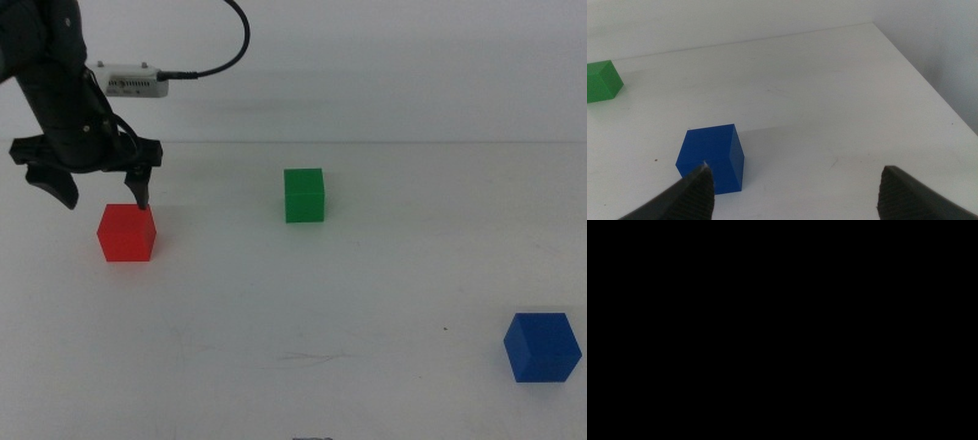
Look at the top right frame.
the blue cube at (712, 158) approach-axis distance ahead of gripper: 11.7 cm.
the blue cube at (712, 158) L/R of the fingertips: Left.
